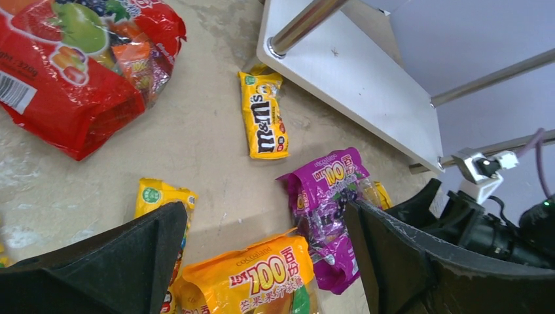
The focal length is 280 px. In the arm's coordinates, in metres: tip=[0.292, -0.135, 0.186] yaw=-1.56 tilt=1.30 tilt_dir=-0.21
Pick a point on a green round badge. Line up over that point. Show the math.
Green round badge: pixel (151, 193)
Where the gripper would land: (163, 238)
Gap right in the picture ≈ -0.024 m
Gap up in the picture ≈ 0.035 m
Picture right, in the arm's axes = (cos(yaw), sin(yaw)) = (cos(-1.56), sin(-1.56)) = (0.011, -1.000)
Picture up, in the arm's axes = (-sin(yaw), cos(yaw)) = (1.000, 0.011)
Move = gap right × picture right + gap up × picture up = -0.024 × (0.011, -1.000) + 0.035 × (1.000, 0.011) = (0.035, 0.024) m
Target = tip + move = (0.292, -0.135) + (0.035, 0.024) = (0.327, -0.111) m
Length of the move = √(0.035² + 0.024²) = 0.042 m
Lined up before moving (within 0.02 m)? 0.042 ≥ 0.02, so no
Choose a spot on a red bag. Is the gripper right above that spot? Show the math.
Red bag: pixel (89, 50)
Where the gripper would land: (163, 238)
Gap right in the picture ≈ -0.098 m
Gap up in the picture ≈ 0.129 m
Picture right, in the arm's axes = (cos(yaw), sin(yaw)) = (cos(-1.56), sin(-1.56)) = (0.011, -1.000)
Picture up, in the arm's axes = (-sin(yaw), cos(yaw)) = (1.000, 0.011)
Move = gap right × picture right + gap up × picture up = -0.098 × (0.011, -1.000) + 0.129 × (1.000, 0.011) = (0.128, 0.099) m
Target = tip + move = (0.292, -0.135) + (0.128, 0.099) = (0.420, -0.036) m
Length of the move = √(0.128² + 0.099²) = 0.162 m
Lined up (within 0.02 m)? 0.162 ≥ 0.02, so no
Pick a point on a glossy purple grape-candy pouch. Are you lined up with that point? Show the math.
Glossy purple grape-candy pouch: pixel (322, 182)
Where the gripper would land: (163, 238)
Gap right in the picture ≈ 0.171 m
Gap up in the picture ≈ 0.076 m
Picture right, in the arm's axes = (cos(yaw), sin(yaw)) = (cos(-1.56), sin(-1.56)) = (0.011, -1.000)
Picture up, in the arm's axes = (-sin(yaw), cos(yaw)) = (1.000, 0.011)
Move = gap right × picture right + gap up × picture up = 0.171 × (0.011, -1.000) + 0.076 × (1.000, 0.011) = (0.078, -0.170) m
Target = tip + move = (0.292, -0.135) + (0.078, -0.170) = (0.370, -0.305) m
Length of the move = √(0.078² + (-0.170)²) = 0.187 m
Lined up (within 0.02 m)? 0.187 ≥ 0.02, so no
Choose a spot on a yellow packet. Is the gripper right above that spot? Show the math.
Yellow packet: pixel (266, 134)
Where the gripper would land: (163, 238)
Gap right in the picture ≈ 0.103 m
Gap up in the picture ≈ 0.136 m
Picture right, in the arm's axes = (cos(yaw), sin(yaw)) = (cos(-1.56), sin(-1.56)) = (0.011, -1.000)
Picture up, in the arm's axes = (-sin(yaw), cos(yaw)) = (1.000, 0.011)
Move = gap right × picture right + gap up × picture up = 0.103 × (0.011, -1.000) + 0.136 × (1.000, 0.011) = (0.137, -0.102) m
Target = tip + move = (0.292, -0.135) + (0.137, -0.102) = (0.429, -0.237) m
Length of the move = √(0.137² + (-0.102)²) = 0.171 m
Lined up (within 0.02 m)? 0.171 ≥ 0.02, so no
